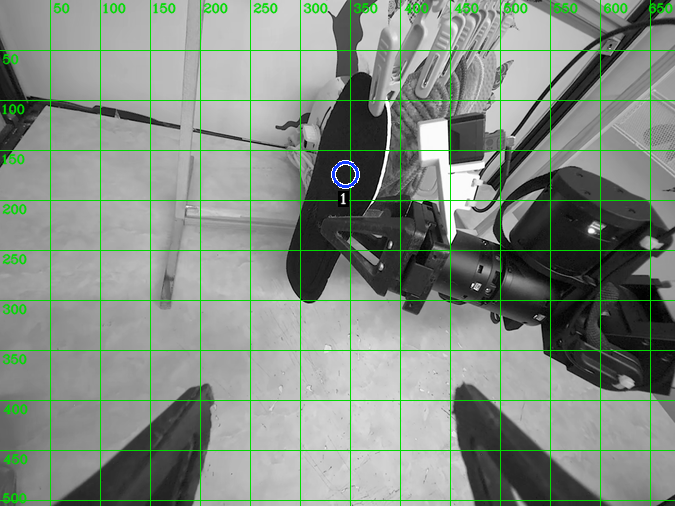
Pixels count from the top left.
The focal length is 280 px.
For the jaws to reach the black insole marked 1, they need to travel 17 mm to the right, 22 mm up and 201 mm forward.
